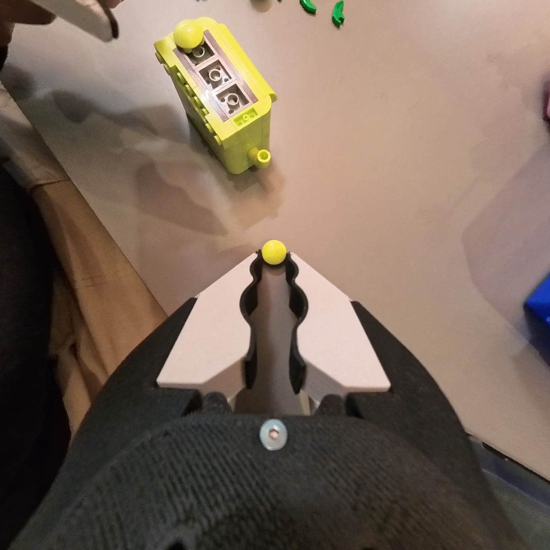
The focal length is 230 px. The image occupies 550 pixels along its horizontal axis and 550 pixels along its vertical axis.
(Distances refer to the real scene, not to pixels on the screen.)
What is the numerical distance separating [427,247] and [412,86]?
0.121 m

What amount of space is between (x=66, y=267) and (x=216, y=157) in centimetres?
13.7

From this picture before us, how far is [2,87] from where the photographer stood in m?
0.180

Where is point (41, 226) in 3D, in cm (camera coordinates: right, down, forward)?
(-17.0, -3.6, 16.8)

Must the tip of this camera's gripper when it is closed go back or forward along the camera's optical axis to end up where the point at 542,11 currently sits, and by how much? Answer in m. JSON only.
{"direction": "forward", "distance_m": 0.028}

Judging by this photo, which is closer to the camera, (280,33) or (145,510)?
(145,510)

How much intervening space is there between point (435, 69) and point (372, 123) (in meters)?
0.066

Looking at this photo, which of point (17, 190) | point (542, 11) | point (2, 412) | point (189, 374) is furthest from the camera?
point (542, 11)

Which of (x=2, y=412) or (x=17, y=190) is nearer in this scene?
(x=2, y=412)

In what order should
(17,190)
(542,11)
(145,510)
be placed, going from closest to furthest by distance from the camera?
1. (145,510)
2. (17,190)
3. (542,11)

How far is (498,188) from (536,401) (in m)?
0.149

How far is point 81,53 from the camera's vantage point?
161mm

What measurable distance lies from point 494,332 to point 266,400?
0.163m

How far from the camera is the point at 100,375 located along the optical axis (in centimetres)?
18.0

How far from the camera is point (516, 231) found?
0.166m

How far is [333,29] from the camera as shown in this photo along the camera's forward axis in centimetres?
17.2

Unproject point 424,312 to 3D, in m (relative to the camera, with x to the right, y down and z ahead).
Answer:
(0.103, 0.026, 0.159)

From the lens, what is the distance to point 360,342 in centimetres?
7.6

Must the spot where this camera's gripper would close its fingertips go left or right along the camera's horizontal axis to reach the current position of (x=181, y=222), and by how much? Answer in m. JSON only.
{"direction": "left", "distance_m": 0.063}

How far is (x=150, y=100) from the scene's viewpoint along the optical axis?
162 millimetres

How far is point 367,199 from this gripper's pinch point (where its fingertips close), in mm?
77

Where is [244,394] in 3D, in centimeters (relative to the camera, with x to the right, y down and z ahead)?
(-2.0, 7.7, 14.9)

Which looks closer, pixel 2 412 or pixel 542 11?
pixel 2 412

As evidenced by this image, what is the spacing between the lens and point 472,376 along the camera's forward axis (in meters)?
0.156

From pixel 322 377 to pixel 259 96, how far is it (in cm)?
13.8

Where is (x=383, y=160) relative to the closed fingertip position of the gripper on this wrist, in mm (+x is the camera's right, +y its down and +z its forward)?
(78, -68, 13)

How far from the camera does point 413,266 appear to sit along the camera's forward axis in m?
0.161
